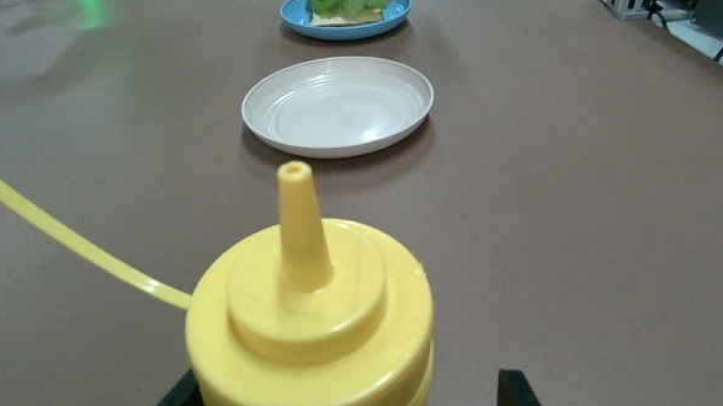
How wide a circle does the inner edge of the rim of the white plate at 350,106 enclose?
Approximately 7.6 inches
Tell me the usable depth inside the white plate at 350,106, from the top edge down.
Approximately 0.7 inches
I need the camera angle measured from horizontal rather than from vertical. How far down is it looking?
Approximately 40 degrees
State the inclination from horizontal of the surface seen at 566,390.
Approximately 0 degrees
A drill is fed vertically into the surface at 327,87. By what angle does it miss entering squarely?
Approximately 6 degrees
